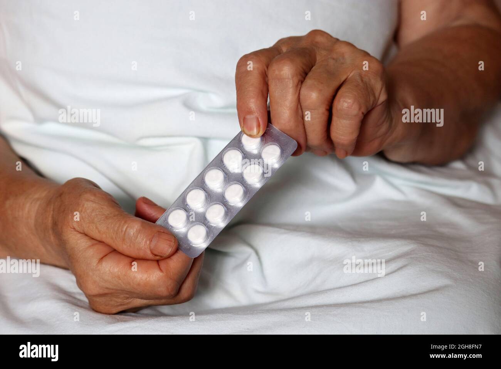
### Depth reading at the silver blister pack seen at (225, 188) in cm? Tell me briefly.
Somewhere near 42.4 cm.

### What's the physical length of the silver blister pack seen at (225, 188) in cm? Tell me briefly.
Roughly 8.5 cm at its longest.

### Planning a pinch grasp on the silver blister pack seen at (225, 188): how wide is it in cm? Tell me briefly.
Maybe 3.0 cm.

